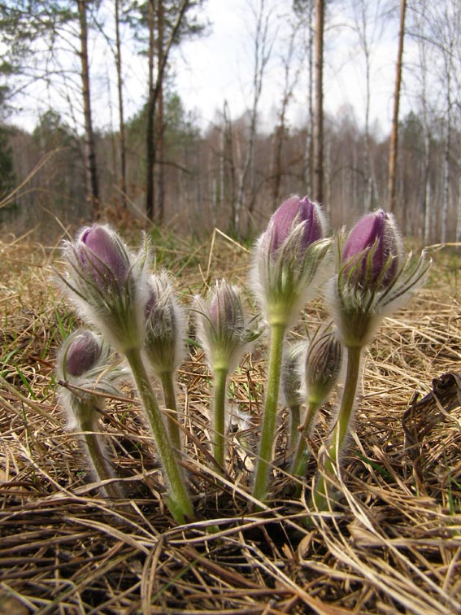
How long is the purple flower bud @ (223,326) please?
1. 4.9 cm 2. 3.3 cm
2.
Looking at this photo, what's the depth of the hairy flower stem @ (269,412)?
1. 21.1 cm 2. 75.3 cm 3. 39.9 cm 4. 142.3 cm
1.
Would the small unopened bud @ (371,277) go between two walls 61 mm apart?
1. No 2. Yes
2.
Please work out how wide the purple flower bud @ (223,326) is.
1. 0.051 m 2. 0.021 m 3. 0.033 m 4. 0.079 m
2.
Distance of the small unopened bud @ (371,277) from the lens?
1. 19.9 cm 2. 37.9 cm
1.
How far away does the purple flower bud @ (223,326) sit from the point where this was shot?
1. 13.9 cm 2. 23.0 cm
2.
